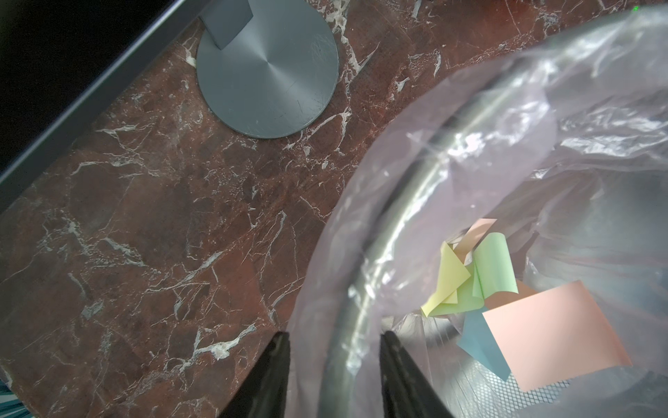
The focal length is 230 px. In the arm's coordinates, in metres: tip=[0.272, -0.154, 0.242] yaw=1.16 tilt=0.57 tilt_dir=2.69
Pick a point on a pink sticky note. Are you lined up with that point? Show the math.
Pink sticky note: pixel (557, 340)
Where the gripper would land: (333, 340)
Error right in the image ≈ 0.166 m
Error up in the image ≈ -0.033 m
Image right, in the arm's axes = (cos(yaw), sin(yaw)) = (cos(1.16), sin(1.16)) = (0.399, 0.917)
Image up, in the arm's axes = (-sin(yaw), cos(yaw)) = (-0.917, 0.399)
Move = error right · image right + error up · image up = 0.166 · (0.399, 0.917) + (-0.033) · (-0.917, 0.399) = (0.096, 0.139) m
Target = tip + move = (0.272, -0.154) + (0.096, 0.139) = (0.368, -0.015) m
Length of the move = √(0.096² + 0.139²) = 0.169 m
Lined up (within 0.02 m)? 0.169 ≥ 0.02, so no
